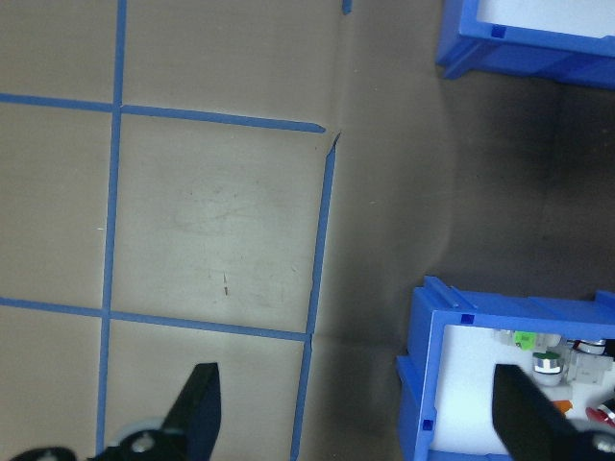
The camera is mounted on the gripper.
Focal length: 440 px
The estimated distance from the surface at <77, 436> to the surface at <260, 118> is 44.2 cm.
From the lens, the surface at <46, 406> is about 53.7 cm away.
The distance between the lens and the surface at <316, 32> is 46.5 cm.
The surface at <260, 118> has a depth from the camera of 47.9 cm.
Seen from the camera, the surface at <77, 436> lies at a depth of 54.0 cm.
The camera sees the surface at <448, 236> at a depth of 48.6 cm.
